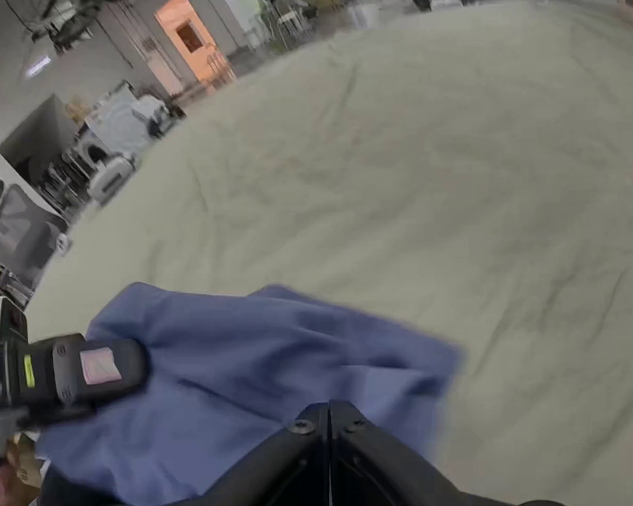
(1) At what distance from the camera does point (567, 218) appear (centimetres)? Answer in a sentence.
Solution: The depth of point (567, 218) is 15.5cm.
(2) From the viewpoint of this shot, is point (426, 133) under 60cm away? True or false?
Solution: True
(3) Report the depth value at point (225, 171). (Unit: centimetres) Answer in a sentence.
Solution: The camera is separated from point (225, 171) by 41.8cm.
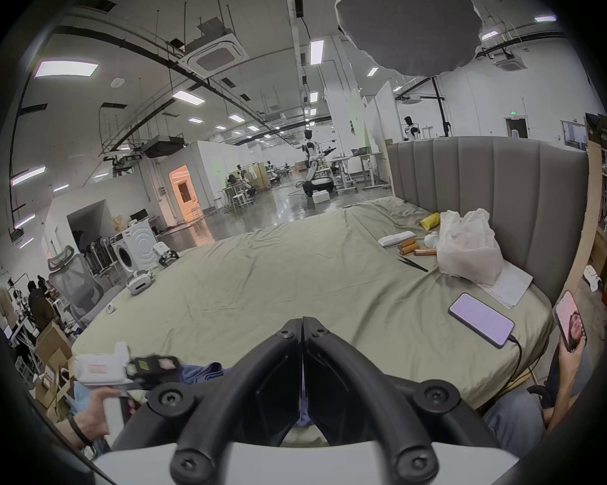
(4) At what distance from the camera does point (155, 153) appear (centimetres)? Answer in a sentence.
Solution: The depth of point (155, 153) is 517.8cm.
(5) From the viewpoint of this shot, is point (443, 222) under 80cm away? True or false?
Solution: True
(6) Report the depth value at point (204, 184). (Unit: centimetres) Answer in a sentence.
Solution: The camera is separated from point (204, 184) by 629.5cm.
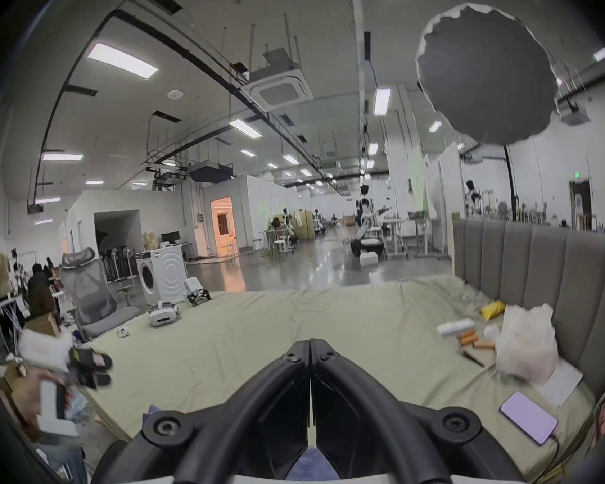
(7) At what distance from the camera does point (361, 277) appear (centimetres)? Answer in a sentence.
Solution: The depth of point (361, 277) is 292.9cm.
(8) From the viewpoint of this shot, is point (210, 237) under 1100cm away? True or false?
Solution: True
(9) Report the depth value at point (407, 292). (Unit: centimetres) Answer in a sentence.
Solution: The camera is separated from point (407, 292) by 94.4cm.
